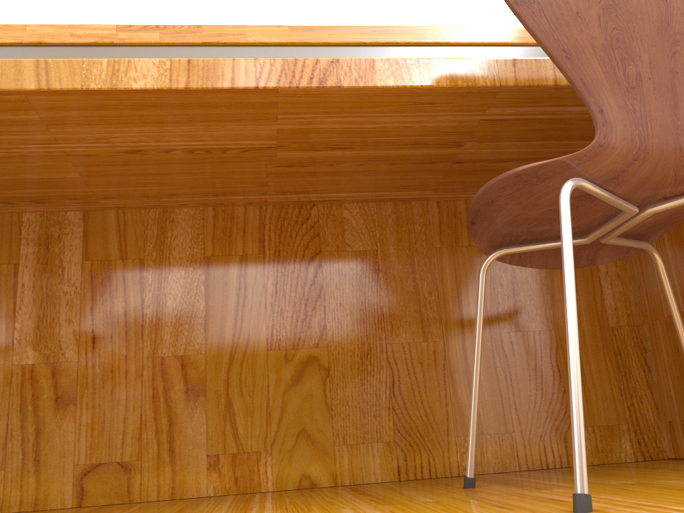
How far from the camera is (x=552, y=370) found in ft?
4.19

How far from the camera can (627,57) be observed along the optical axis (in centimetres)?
77

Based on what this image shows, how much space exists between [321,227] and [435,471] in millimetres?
527

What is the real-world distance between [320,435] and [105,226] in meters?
0.59

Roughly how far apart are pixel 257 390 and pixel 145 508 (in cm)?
29

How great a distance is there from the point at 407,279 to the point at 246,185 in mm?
377

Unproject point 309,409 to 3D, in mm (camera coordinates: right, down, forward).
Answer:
(-61, 291, 1205)

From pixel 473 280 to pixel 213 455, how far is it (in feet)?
2.02

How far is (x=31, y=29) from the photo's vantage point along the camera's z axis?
1.41 meters

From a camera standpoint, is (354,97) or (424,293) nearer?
(354,97)

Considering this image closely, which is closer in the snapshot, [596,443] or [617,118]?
[617,118]

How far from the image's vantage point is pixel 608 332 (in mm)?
1315

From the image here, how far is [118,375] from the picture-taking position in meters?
1.18

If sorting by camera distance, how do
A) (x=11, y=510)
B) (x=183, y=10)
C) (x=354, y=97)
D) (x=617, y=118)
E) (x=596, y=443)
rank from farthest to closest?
(x=183, y=10), (x=596, y=443), (x=11, y=510), (x=354, y=97), (x=617, y=118)

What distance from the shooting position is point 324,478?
46.1 inches

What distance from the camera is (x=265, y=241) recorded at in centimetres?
129

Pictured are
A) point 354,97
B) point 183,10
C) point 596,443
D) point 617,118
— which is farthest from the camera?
point 183,10

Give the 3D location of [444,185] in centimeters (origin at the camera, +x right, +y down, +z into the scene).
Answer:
(21, -14, 128)

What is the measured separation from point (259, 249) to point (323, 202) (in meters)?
0.16

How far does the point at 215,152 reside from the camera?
106 cm

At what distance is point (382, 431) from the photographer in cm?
121

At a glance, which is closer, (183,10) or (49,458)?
(49,458)

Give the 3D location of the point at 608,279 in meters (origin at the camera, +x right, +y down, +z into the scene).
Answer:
(0.56, 0.05, 1.35)
